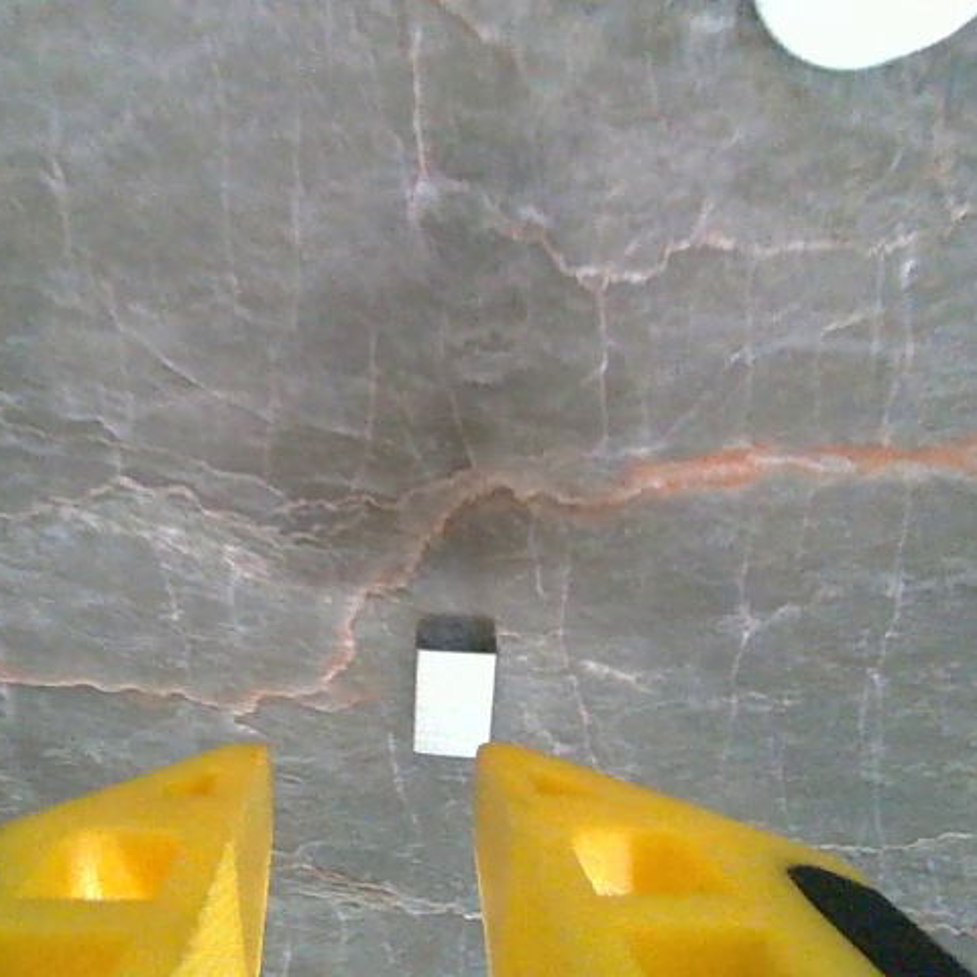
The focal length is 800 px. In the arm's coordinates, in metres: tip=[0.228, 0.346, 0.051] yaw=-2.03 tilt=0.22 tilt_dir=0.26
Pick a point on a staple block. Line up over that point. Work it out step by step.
Staple block: at (454, 693)
Where the gripper would land: (406, 642)
Gap right in the picture ~ 0.008 m
Gap up in the picture ~ -0.006 m
Picture right, in the arm's axes = (cos(yaw), sin(yaw)) = (cos(-2.03), sin(-2.03)) = (-0.443, -0.896)
Picture up, in the arm's axes = (-sin(yaw), cos(yaw)) = (0.896, -0.443)
Move = gap right * picture right + gap up * picture up = 0.008 * (-0.443, -0.896) + (-0.006) * (0.896, -0.443) = (-0.009, -0.005) m
Target = tip + move = (0.228, 0.346) + (-0.009, -0.005) = (0.219, 0.341) m
Length of the move = sqrt((-0.009)**2 + (-0.005)**2) = 0.010 m
Lined up before moving (within 0.02 m)? 0.010 < 0.02, so yes
